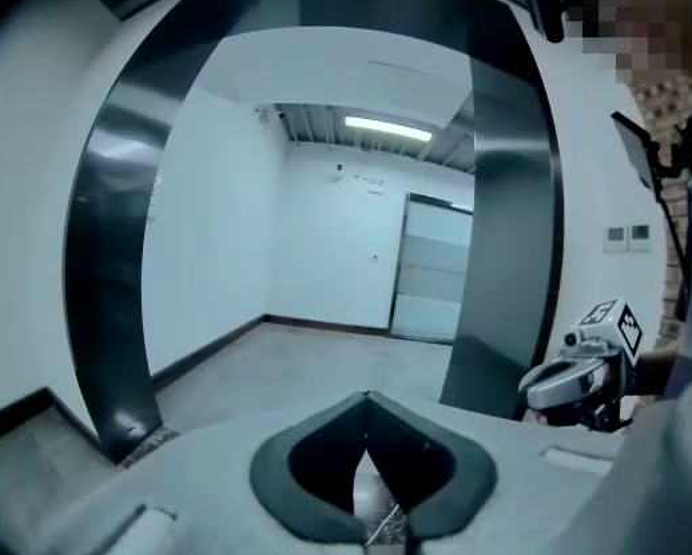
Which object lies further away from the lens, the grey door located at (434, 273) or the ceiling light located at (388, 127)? The grey door
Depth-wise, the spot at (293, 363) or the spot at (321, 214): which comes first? The spot at (293, 363)
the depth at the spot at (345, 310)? 11.2 feet
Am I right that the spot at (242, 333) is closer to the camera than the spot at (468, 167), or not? Yes
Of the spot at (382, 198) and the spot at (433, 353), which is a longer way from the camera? The spot at (382, 198)
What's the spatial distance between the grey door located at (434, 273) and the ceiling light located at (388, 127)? 8.1 feet
